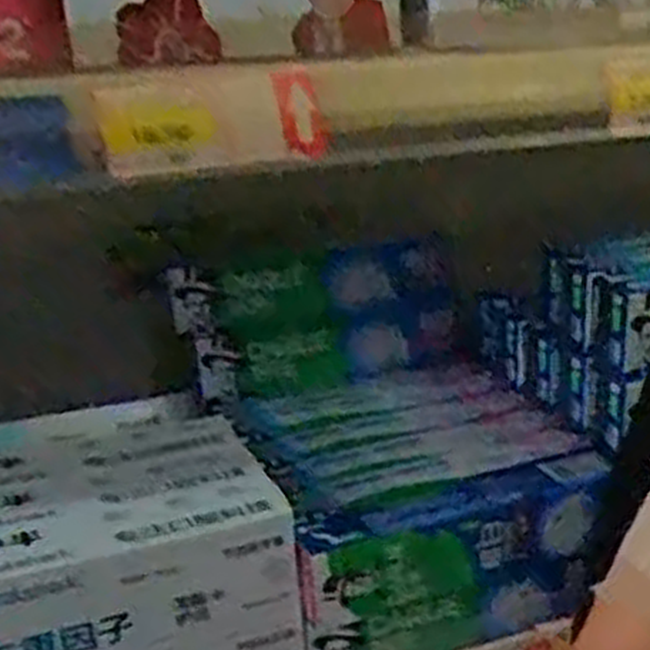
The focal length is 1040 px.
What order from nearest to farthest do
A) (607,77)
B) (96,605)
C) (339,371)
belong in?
(96,605) → (607,77) → (339,371)

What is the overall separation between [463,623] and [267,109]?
27.8 centimetres

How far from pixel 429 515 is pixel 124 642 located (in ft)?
0.52

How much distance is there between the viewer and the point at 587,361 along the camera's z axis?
0.57 meters

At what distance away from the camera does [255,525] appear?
0.49 meters

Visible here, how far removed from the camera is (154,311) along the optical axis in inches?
25.63

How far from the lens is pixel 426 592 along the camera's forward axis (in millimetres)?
524

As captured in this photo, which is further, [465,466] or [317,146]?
[465,466]

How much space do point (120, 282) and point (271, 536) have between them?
19.0cm

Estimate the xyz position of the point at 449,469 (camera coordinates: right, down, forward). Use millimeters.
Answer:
(69, 80, 569)

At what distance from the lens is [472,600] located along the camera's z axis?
53.7 cm

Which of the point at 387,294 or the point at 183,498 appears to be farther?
the point at 387,294

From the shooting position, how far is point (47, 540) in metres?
0.48

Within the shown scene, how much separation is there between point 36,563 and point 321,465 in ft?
0.58

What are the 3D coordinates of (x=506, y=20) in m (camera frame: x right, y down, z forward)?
(0.088, -0.143, 0.516)

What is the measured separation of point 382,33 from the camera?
0.50m

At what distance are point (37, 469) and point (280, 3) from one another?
0.27 meters

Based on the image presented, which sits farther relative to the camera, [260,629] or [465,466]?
[465,466]

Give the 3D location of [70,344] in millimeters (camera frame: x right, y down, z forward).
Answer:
(-147, 14, 634)

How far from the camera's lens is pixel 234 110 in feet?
1.58

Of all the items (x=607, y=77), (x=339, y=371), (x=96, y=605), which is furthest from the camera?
(x=339, y=371)

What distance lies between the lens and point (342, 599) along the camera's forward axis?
0.51 metres

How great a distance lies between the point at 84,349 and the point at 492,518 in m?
0.27
